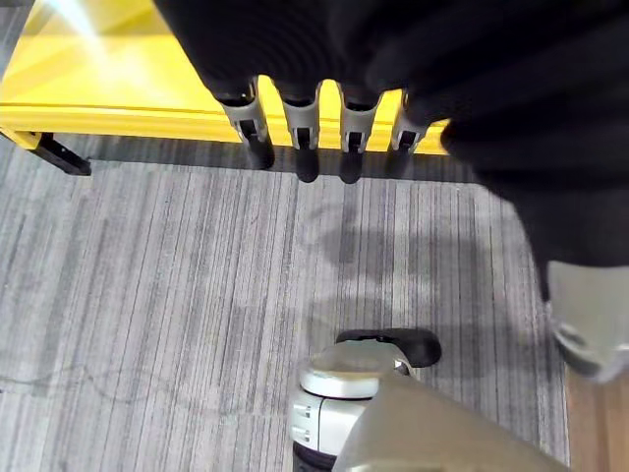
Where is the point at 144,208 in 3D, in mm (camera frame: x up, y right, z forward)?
(94, -359, 611)

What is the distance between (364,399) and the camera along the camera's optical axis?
0.244 metres

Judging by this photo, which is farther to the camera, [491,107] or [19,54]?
[19,54]

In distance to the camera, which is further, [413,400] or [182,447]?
[182,447]

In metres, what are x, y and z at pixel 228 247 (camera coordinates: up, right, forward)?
(0.016, -0.183, 0.588)

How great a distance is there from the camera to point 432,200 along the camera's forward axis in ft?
1.931

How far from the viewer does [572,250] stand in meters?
0.114

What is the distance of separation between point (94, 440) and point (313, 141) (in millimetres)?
659

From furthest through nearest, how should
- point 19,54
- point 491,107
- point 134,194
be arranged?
point 134,194 > point 19,54 > point 491,107

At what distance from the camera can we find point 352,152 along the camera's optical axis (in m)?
0.192

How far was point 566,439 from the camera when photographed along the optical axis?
1.569 feet

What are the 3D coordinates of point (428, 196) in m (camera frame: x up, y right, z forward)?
(0.115, 0.207, 0.591)

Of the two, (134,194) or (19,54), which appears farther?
(134,194)

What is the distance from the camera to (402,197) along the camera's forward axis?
593mm

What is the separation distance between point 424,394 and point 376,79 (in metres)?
0.153

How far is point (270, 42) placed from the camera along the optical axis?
0.255 ft

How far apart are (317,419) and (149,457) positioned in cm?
46.0

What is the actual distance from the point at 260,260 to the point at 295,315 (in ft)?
0.407

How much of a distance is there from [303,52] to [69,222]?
0.734 m

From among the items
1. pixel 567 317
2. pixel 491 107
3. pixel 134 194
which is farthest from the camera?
pixel 134 194

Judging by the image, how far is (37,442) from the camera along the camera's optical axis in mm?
530

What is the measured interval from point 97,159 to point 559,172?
2.563 ft

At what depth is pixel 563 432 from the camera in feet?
1.579
